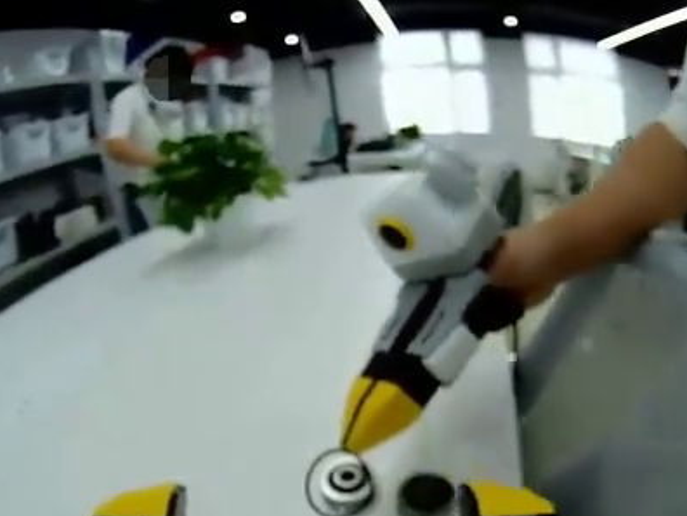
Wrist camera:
The range from the camera to the surface at <132, 317> is two feet.
Of the wheels located at <349, 485> and the surface at <299, 131>, the more remote from the camera is the surface at <299, 131>.
The z-distance from the camera to the surface at <467, 61> is fourteen feet.
Of the surface at <189, 216> and the surface at <578, 141>, the one with the larger depth is the surface at <578, 141>.
The actual distance between the surface at <578, 141> and the wheels located at <349, 485> is close to eighteen feet.
The difference in camera distance, the surface at <110, 61> minus the surface at <476, 476>, is six feet.
